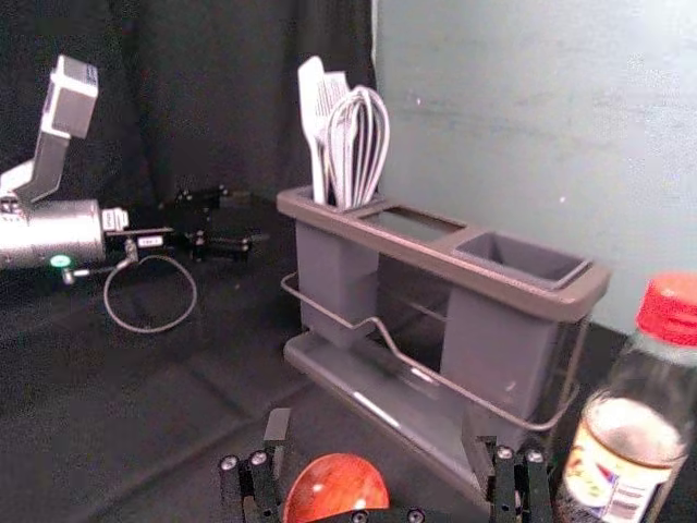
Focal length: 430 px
the point at (26, 87) distance from viewpoint:
649 millimetres
real distance the point at (164, 287) to the point at (391, 364):
307 millimetres
far object the point at (164, 287) vs the point at (506, 193):
the point at (506, 193)
further back: the point at (450, 202) or the point at (391, 364):
the point at (450, 202)
distance from camera to the point at (520, 20):
693 millimetres
viewer distance to the point at (522, 40):
700 millimetres
